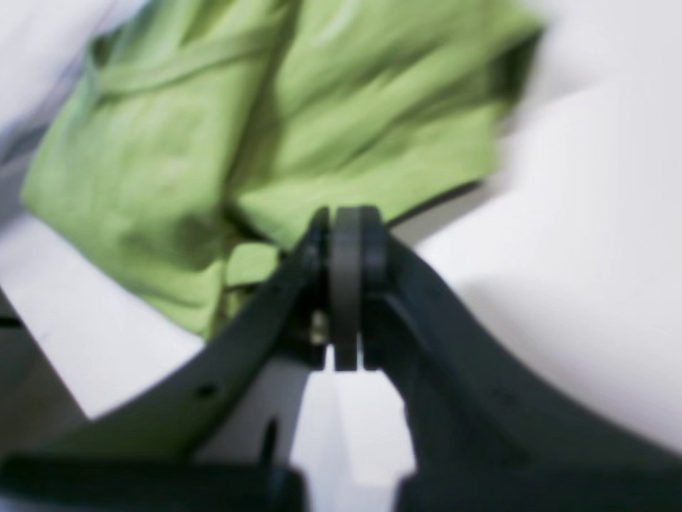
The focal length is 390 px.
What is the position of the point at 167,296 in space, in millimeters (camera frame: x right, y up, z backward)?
(-89, -21, -202)

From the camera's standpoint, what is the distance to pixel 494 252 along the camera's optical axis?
0.16 m

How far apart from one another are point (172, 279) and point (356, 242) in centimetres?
14.0

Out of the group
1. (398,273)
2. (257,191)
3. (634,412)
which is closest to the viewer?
(398,273)

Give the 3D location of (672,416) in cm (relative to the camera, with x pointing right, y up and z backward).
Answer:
(11.5, -5.6, -13.0)

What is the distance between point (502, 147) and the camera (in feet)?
0.55

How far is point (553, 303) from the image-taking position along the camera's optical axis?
151 millimetres

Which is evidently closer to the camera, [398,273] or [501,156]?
[398,273]

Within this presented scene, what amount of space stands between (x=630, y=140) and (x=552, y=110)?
1.26 inches

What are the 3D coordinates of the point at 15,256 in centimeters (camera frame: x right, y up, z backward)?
(-21.0, 0.0, -25.7)

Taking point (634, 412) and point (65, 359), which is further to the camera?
point (65, 359)

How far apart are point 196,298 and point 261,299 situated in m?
0.13

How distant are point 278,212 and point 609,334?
0.485ft

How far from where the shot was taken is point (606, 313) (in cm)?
14.4

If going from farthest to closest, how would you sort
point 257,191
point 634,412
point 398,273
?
point 257,191 > point 634,412 > point 398,273

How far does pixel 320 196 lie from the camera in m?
0.19

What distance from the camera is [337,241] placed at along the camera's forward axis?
0.09m

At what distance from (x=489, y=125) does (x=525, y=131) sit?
15mm

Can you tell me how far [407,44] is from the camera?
6.92 inches

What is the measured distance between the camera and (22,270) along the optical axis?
0.25 metres

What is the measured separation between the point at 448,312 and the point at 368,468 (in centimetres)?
11.8

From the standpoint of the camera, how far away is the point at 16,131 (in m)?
0.28
